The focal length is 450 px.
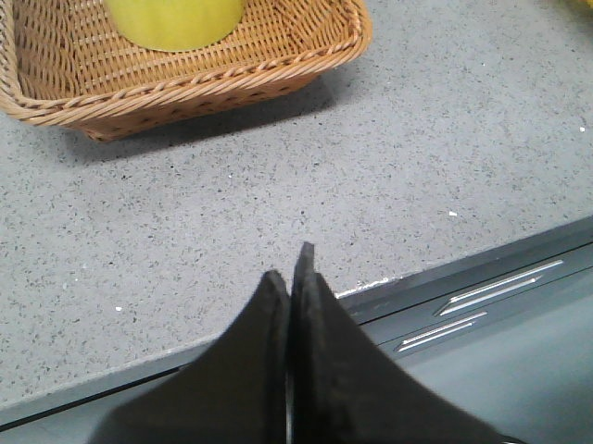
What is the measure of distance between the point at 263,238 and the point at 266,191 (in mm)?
36

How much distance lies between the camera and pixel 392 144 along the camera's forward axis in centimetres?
34.2

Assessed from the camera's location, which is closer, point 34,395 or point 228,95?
point 34,395

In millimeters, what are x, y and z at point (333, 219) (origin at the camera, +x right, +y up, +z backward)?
(25, -13, -310)

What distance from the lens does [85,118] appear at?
26.5 cm

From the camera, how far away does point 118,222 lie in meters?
0.30

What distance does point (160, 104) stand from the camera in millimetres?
273

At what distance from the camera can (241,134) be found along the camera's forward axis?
1.121ft

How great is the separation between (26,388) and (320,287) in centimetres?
22.9

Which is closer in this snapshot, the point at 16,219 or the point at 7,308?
the point at 7,308

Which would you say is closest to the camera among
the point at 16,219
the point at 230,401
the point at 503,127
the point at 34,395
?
the point at 230,401

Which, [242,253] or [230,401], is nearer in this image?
[230,401]

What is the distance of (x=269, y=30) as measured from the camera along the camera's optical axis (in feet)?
1.25

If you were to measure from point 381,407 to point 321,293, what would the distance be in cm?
4.1

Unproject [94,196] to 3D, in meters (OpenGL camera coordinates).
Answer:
(-0.138, 0.003, -0.311)

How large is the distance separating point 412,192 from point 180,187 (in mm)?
164

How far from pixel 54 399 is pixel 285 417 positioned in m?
0.22

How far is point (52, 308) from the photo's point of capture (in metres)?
0.27

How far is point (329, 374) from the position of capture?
0.228 feet

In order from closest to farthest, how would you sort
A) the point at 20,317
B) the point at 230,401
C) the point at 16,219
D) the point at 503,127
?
the point at 230,401, the point at 20,317, the point at 16,219, the point at 503,127

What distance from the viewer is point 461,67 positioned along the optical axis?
384 millimetres

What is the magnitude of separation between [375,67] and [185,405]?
1.176 ft

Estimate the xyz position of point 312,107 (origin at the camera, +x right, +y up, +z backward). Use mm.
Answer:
(12, 74, -357)
